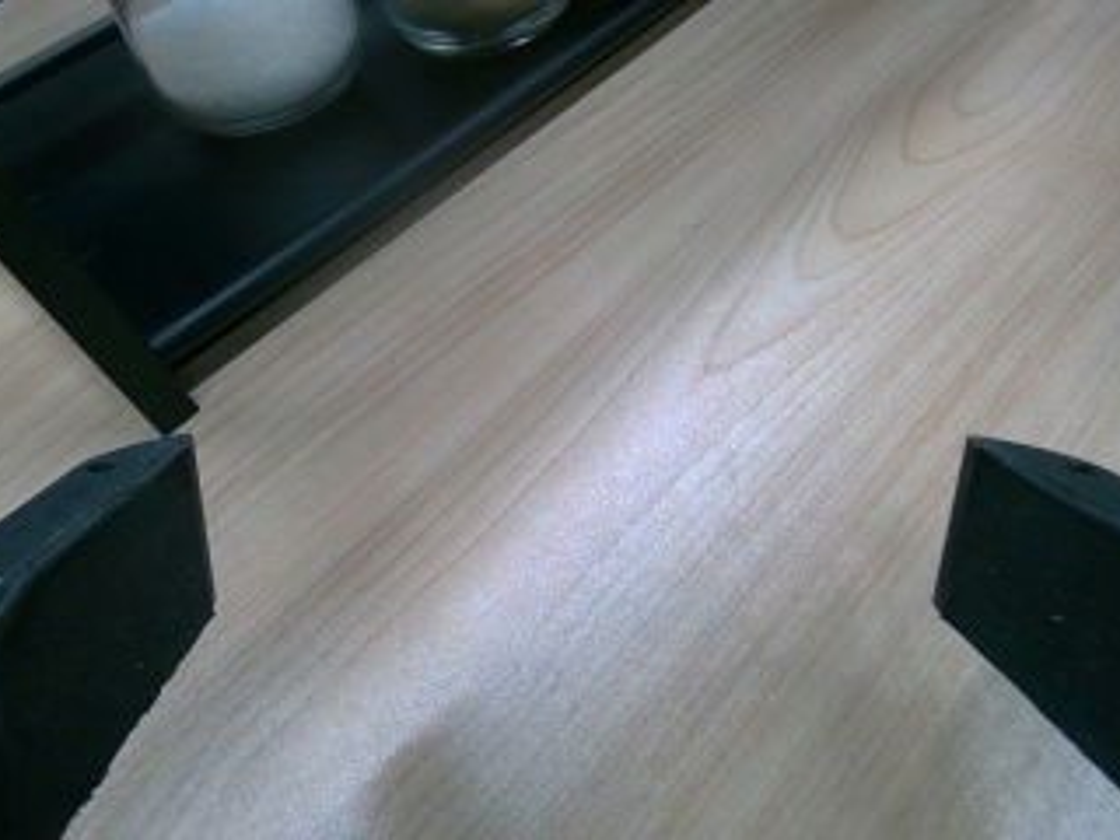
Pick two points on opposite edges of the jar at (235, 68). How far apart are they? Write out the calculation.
Real size ≈ 5.6 cm
Edges: (145, 68), (351, 68)
Apparent size = 351 − 145 = 206 px
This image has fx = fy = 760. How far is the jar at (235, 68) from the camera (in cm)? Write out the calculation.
Depth = focal length × real size / apparent size = 760 × 5.6 / 206 = 20.7 cm
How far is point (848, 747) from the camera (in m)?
0.101
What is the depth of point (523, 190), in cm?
19.5
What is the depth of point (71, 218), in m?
0.213
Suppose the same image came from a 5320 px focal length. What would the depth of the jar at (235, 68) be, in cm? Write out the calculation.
Depth = focal length × real size / apparent size = 5320 × 5.6 / 206 = 144.6 cm
